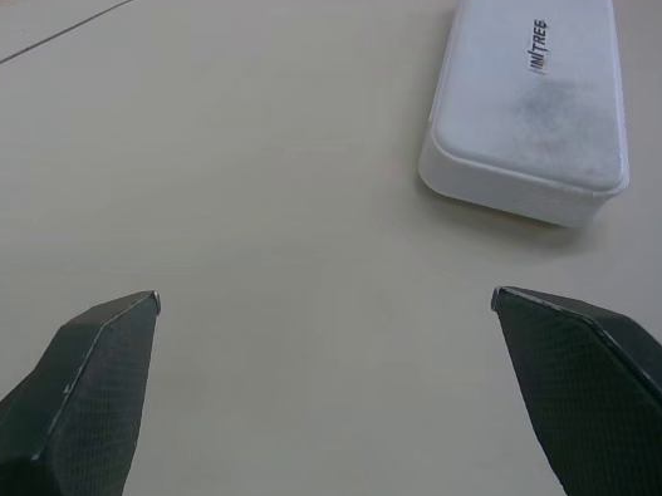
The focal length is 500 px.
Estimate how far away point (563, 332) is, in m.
0.08
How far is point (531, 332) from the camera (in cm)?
8.7
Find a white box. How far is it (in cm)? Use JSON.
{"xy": [529, 91], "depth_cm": 21.6}
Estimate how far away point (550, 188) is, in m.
0.20
